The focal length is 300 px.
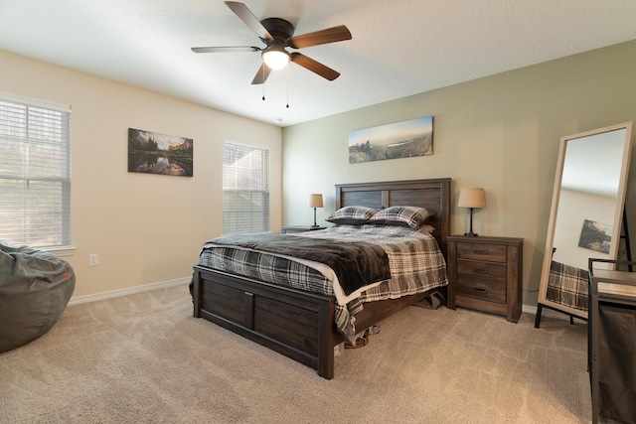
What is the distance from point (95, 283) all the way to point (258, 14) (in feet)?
10.9

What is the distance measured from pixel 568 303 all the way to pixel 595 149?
1375 mm

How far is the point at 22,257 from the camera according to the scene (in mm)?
2469

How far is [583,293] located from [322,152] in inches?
145

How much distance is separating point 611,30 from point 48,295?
509 cm

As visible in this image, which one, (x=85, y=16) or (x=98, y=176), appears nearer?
(x=85, y=16)

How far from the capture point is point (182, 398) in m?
1.68

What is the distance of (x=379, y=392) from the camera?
68.6 inches

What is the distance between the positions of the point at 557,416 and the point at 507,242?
5.47 ft

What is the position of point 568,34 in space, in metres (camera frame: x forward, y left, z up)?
(2.58, -2.13, 1.51)

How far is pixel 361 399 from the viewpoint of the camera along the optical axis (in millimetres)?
1678

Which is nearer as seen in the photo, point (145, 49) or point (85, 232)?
point (145, 49)

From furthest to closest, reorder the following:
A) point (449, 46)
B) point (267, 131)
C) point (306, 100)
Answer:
point (267, 131)
point (306, 100)
point (449, 46)

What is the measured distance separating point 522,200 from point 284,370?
292 cm

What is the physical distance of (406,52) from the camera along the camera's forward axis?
289 centimetres

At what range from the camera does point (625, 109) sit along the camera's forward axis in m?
2.71

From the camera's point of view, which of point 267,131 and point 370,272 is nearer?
point 370,272

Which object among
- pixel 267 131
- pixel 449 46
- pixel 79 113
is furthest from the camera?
pixel 267 131

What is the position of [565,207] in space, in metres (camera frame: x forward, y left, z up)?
(2.79, -2.27, 0.05)

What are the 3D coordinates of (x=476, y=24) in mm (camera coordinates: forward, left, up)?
(2447, -1273, 1508)

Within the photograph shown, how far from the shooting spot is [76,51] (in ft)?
9.53

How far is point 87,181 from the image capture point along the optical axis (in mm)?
3426

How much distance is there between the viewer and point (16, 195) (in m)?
3.03
